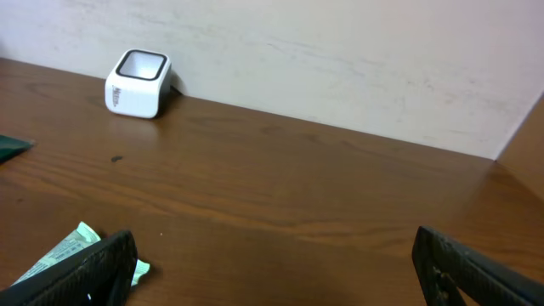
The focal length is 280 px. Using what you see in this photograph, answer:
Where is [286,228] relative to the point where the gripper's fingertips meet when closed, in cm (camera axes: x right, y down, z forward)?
(2.0, 5.7, 23.7)

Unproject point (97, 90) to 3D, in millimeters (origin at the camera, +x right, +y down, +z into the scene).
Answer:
(-341, -122, 542)

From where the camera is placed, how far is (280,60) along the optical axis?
1.847 ft

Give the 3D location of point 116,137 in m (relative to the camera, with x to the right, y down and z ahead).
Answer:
(-0.235, -0.022, 0.420)

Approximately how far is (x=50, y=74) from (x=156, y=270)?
53.7 centimetres

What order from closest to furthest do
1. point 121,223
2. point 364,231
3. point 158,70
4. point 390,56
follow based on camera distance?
point 121,223 < point 364,231 < point 158,70 < point 390,56

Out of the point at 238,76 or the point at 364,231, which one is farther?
the point at 238,76

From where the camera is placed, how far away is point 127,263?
8.9cm

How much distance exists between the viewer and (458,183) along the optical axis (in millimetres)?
520

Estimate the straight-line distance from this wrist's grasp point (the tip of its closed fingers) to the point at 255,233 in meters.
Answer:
0.229

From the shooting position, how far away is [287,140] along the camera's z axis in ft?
1.724

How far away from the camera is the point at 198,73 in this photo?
58.4 centimetres

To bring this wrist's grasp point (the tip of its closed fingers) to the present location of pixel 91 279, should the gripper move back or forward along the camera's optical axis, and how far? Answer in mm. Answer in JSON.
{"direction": "back", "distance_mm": 23}

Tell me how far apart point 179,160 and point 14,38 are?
0.493 metres

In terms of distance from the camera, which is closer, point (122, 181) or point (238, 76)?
point (122, 181)

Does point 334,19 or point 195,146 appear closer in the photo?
point 195,146

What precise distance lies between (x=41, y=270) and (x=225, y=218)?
17.1cm

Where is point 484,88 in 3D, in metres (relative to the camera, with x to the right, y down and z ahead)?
(0.451, -0.132, 0.573)

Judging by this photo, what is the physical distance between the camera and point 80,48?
22.46 inches

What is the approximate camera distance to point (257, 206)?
35.4 centimetres

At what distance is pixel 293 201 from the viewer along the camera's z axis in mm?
376

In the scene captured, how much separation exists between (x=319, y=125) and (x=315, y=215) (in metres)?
0.296

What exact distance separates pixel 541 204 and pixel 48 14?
1.024m

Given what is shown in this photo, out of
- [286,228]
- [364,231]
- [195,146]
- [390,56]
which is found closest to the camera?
[286,228]

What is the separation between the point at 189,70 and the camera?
582 mm

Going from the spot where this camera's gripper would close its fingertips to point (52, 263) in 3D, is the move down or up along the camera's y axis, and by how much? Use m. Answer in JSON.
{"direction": "down", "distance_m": 0.050}

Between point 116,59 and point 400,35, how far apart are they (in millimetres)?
579
